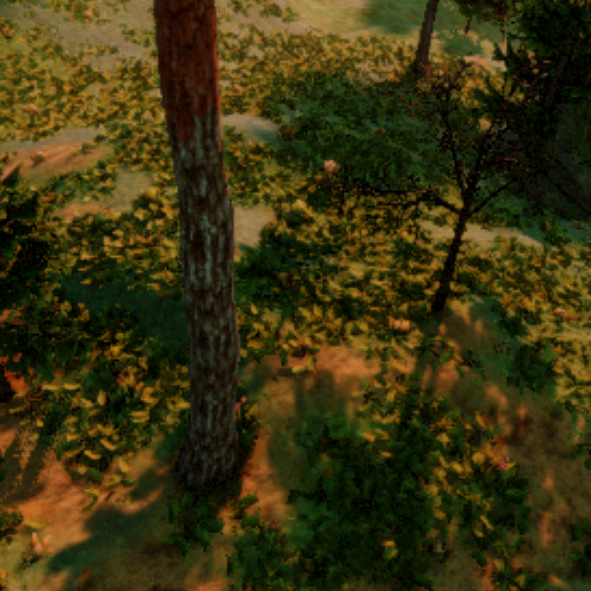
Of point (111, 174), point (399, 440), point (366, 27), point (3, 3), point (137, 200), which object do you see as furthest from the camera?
point (366, 27)

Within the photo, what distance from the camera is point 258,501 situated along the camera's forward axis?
32.9 feet

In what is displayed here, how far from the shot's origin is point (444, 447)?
10.8 metres

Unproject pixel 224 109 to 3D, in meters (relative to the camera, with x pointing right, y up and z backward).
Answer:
(-2.08, 5.53, -20.03)

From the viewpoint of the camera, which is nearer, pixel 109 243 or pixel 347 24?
pixel 109 243

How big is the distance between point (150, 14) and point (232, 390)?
23.3 meters

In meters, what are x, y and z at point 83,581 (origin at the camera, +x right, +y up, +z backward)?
(-2.65, -3.55, -9.15)

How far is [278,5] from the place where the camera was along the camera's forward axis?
35.4 m

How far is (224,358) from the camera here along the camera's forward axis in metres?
7.95

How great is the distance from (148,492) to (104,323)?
134 inches

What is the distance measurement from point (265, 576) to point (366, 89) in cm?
2246

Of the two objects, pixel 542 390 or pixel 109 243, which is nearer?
pixel 542 390

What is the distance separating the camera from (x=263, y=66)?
94.5 feet

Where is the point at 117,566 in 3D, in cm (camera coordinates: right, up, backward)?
(-225, -341, -926)

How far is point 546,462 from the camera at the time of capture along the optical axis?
1101cm

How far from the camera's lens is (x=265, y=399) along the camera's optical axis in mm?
10914

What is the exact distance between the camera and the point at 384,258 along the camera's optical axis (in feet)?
46.9

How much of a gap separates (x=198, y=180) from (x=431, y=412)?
664cm

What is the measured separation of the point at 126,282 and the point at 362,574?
6.40m

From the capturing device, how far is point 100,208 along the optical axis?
14.7 m

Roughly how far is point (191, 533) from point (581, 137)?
1913 cm

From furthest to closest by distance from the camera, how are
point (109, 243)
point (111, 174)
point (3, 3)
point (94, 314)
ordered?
point (3, 3)
point (111, 174)
point (109, 243)
point (94, 314)

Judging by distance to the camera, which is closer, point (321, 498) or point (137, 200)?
point (321, 498)
